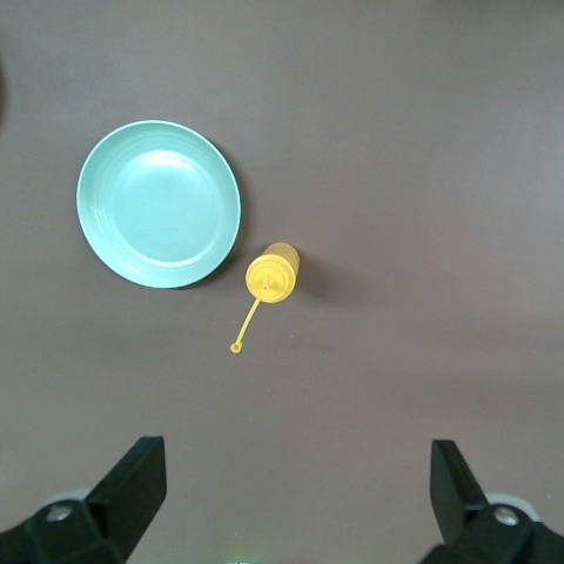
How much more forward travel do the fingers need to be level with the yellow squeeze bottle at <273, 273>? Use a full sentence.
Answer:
Counting only the direction the gripper points, the yellow squeeze bottle at <273, 273> is ahead of the jaw tips by 272 mm.
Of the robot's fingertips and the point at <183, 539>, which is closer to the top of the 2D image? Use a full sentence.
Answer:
The robot's fingertips are closer to the top edge than the point at <183, 539>.
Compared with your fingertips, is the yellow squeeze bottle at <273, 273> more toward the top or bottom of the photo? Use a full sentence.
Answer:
The yellow squeeze bottle at <273, 273> is nearer the top of the photo than the fingertips.
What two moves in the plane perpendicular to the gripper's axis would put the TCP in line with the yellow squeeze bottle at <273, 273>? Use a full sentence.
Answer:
The in-plane displacement from the gripper axis to the yellow squeeze bottle at <273, 273> amounts to 42 mm to the left and 39 mm up.
